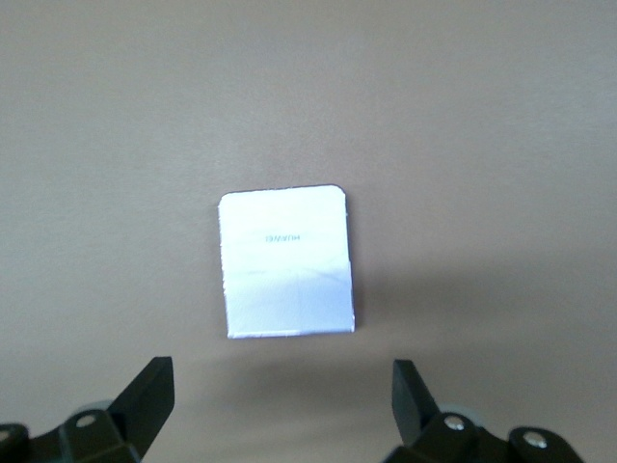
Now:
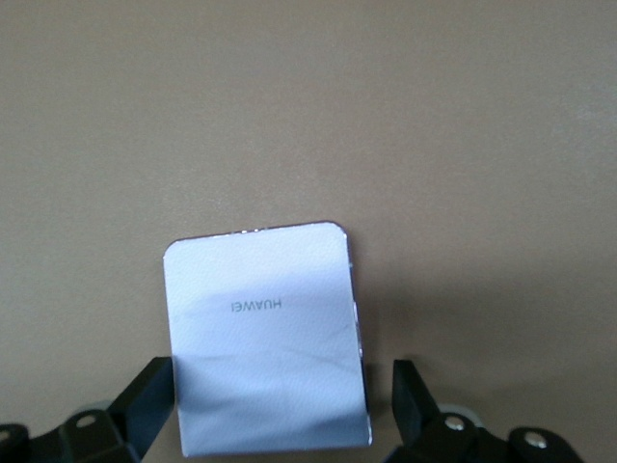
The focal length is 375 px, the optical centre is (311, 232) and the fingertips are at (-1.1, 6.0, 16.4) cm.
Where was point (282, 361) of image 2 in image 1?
[298, 276]
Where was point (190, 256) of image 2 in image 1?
[238, 204]
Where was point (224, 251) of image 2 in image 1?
[261, 201]
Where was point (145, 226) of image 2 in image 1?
[200, 182]
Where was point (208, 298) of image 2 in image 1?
[250, 232]
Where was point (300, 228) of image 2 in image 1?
[314, 188]
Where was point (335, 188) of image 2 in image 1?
[337, 162]
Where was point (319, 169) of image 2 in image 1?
[327, 148]
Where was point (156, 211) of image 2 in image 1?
[209, 172]
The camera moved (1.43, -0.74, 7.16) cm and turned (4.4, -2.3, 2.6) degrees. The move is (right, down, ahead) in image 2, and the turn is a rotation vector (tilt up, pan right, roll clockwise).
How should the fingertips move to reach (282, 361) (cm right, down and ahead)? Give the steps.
Match in image 1: (298, 276)
Lens distortion: small
With the camera's turn undone = (298, 276) rotated by (-4.4, 2.3, -2.6) degrees = (316, 306)
Parallax in y = 306 - 361 = -55 px
Pixels from centre = 306 - 232 = 74 px
Depth = (focal length · move down - pixels from centre · move ahead) / parallax = (375 · (-0.74) - 74 · 7.16) / (-55) = (-277.5 - 529.84) / (-55) = -807.34 / (-55) = 14.7 cm
Right of the camera = (x - centre x) · depth / focal length = (282 - 311) · 14.7 / 375 = -1.1 cm
Down from the camera = (y - centre y) · depth / focal length = (361 - 232) · 14.7 / 375 = 5.1 cm
Offset = (right, down, depth) - fingertips = (-1.1, 5.1, 14.7) - (-1.1, 6.0, 16.4) = (0.0, -0.9, -1.7) cm
Would closing now pinch that exact spot? maybe
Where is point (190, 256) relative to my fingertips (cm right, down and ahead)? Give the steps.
Match in image 1: (238, 204)
Lens distortion: small
With the camera's turn undone = (238, 204) rotated by (-4.4, 2.3, -2.6) degrees = (253, 236)
Parallax in x = 253 - 190 = 63 px
Pixels from centre = 253 - 311 = -58 px
Depth = (focal length · move right - pixels from centre · move ahead) / parallax = (375 · 1.43 - (-58) · 7.16) / 63 = (536.25 - (-415.28)) / 63 = 951.53 / 63 = 15.1 cm
Right of the camera = (x - centre x) · depth / focal length = (190 - 311) · 15.1 / 375 = -4.9 cm
Down from the camera = (y - centre y) · depth / focal length = (256 - 232) · 15.1 / 375 = 1.0 cm
Offset = (right, down, depth) - fingertips = (-4.9, 1.0, 15.1) - (-1.1, 6.0, 16.4) = (-3.8, -5.0, -1.3) cm
Would closing now pinch that exact spot? no
